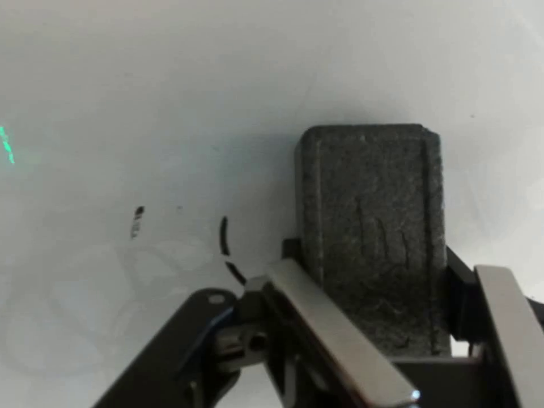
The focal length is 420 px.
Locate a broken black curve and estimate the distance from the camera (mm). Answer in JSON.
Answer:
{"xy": [223, 234], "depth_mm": 169}

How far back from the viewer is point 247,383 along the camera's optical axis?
6.84 inches

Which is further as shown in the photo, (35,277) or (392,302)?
(35,277)

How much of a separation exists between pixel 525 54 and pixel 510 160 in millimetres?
44

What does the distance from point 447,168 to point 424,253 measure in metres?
0.050

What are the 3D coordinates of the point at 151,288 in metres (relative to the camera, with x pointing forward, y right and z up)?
(0.170, -0.048, -0.034)

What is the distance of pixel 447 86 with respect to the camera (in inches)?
6.59

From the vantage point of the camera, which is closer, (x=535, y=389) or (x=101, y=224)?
(x=535, y=389)

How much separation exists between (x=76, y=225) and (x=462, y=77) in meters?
0.166

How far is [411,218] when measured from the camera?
13.9 cm

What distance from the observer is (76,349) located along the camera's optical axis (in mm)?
172

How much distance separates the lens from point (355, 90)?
0.167 meters

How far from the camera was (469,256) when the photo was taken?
172 millimetres

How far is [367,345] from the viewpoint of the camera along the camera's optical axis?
0.286 feet

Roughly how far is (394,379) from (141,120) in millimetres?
134

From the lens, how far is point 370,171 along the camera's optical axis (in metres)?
0.139

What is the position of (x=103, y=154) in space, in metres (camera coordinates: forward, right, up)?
(0.166, -0.065, 0.019)

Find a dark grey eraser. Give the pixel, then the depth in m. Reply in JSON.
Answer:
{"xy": [370, 199], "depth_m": 0.139}

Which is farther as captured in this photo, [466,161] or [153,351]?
[466,161]
